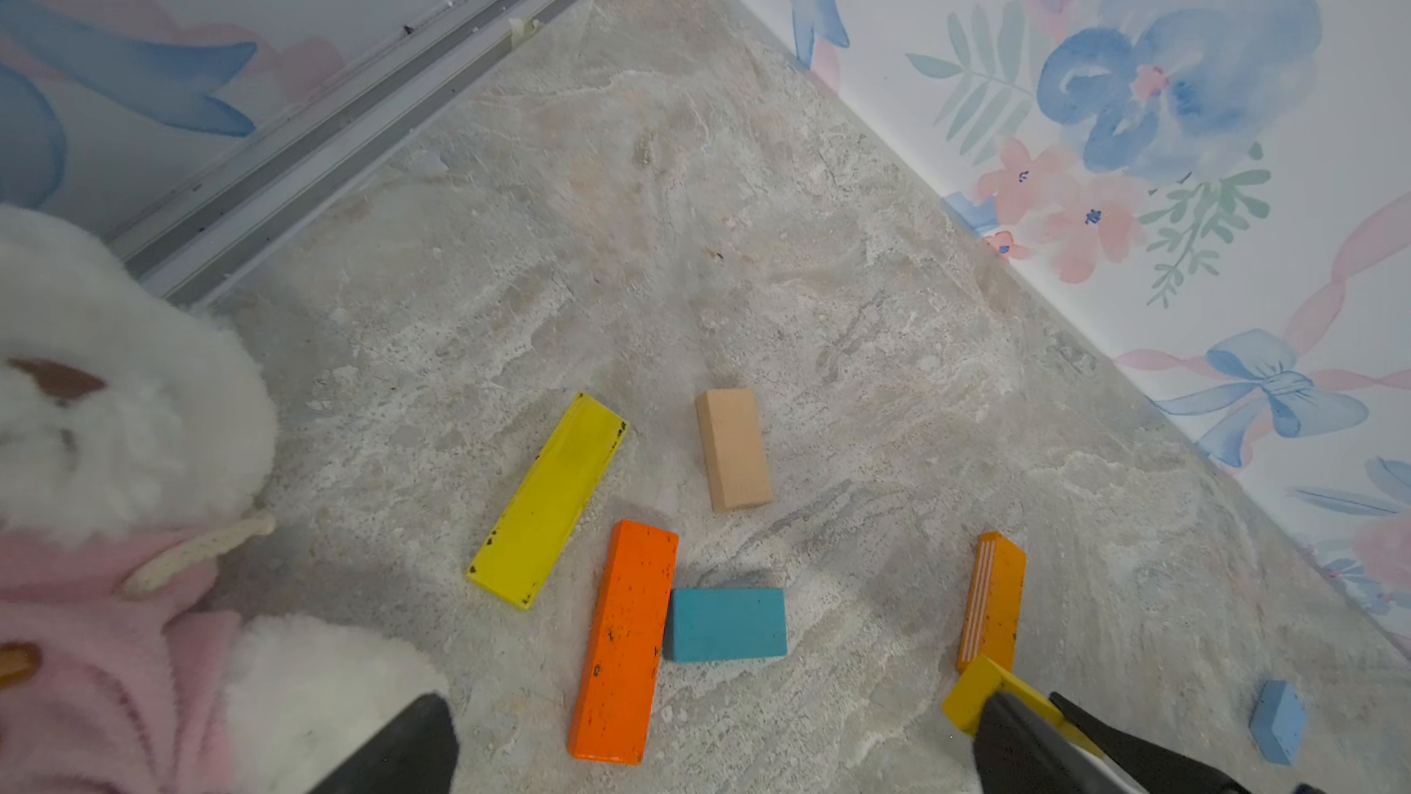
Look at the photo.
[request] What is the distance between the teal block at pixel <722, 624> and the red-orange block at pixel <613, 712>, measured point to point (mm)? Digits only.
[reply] 59
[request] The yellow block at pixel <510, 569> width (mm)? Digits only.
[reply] 28
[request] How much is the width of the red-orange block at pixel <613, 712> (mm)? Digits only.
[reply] 31
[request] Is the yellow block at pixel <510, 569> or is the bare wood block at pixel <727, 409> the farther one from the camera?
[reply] bare wood block
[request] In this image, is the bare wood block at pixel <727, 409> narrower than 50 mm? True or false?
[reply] true
